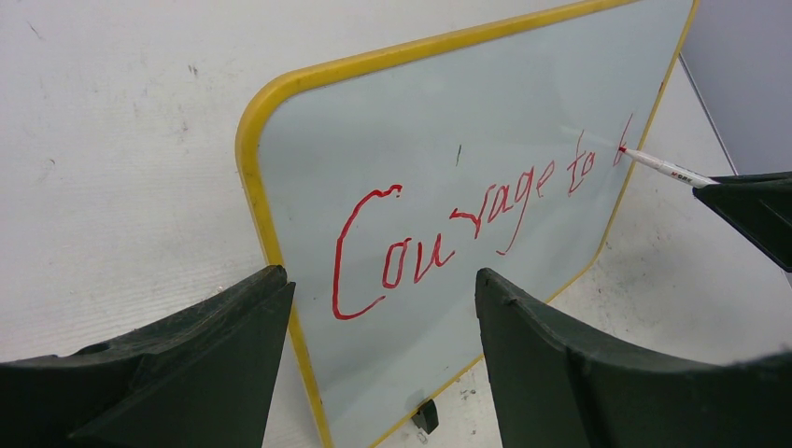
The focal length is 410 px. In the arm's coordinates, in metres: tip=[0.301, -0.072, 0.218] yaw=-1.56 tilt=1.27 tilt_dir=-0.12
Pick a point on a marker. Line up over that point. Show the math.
Marker: pixel (671, 170)
Going straight down, the gripper lands at: (341, 298)
Offset right in the picture ≈ 0.263 m
Offset up in the picture ≈ 0.123 m
Picture right, in the arm's axes = (cos(yaw), sin(yaw)) = (cos(-1.56), sin(-1.56)) = (0.011, -1.000)
Picture up, in the arm's axes = (-sin(yaw), cos(yaw)) = (1.000, 0.011)
Move = offset right * picture right + offset up * picture up = 0.263 * (0.011, -1.000) + 0.123 * (1.000, 0.011) = (0.126, -0.262) m
Goal = tip + move = (0.301, -0.072) + (0.126, -0.262) = (0.427, -0.334) m
Distance to move = sqrt(0.126^2 + (-0.262)^2) = 0.291 m
Lined up before moving (within 0.02 m)? 0.291 >= 0.02, so no
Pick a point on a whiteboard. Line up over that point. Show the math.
Whiteboard: pixel (427, 147)
Going straight down, the gripper lands at: (341, 298)
Offset right in the picture ≈ 0.023 m
Offset up in the picture ≈ 0.062 m
Picture right, in the arm's axes = (cos(yaw), sin(yaw)) = (cos(-1.56), sin(-1.56)) = (0.011, -1.000)
Picture up, in the arm's axes = (-sin(yaw), cos(yaw)) = (1.000, 0.011)
Move = offset right * picture right + offset up * picture up = 0.023 * (0.011, -1.000) + 0.062 * (1.000, 0.011) = (0.062, -0.022) m
Goal = tip + move = (0.301, -0.072) + (0.062, -0.022) = (0.363, -0.094) m
Distance to move = sqrt(0.062^2 + (-0.022)^2) = 0.066 m
Lined up before moving (within 0.02 m)? 0.066 >= 0.02, so no
